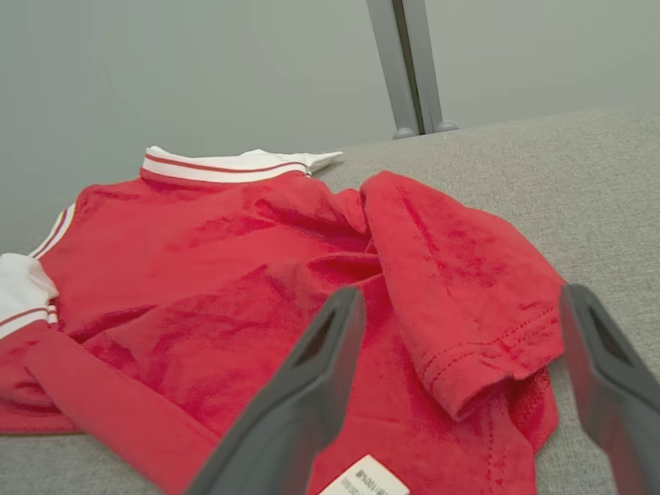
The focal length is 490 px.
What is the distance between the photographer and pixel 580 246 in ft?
0.803

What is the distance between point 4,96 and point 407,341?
97.4 cm

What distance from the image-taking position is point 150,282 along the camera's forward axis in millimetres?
319

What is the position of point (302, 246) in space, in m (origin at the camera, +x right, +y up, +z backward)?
(-0.015, 0.000, -0.312)

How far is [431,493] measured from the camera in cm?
15.1

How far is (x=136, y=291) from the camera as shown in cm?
31.6

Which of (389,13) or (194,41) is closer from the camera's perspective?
(389,13)

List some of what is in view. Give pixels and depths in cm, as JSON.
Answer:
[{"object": "metal post", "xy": [398, 23], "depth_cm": 75.2}, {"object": "garment", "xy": [254, 303], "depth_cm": 24.5}]

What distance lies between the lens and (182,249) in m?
0.342

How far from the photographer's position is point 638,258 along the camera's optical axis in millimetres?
224

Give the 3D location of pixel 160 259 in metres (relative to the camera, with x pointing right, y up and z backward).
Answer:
(-0.103, -0.008, -0.340)

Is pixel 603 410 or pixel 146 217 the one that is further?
pixel 146 217

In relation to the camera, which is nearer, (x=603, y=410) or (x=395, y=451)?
(x=603, y=410)

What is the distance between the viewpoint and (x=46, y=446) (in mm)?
247

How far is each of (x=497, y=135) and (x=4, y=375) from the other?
0.359 metres

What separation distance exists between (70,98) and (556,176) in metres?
0.843

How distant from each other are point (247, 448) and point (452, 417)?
9.7 centimetres

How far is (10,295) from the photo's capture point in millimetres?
324
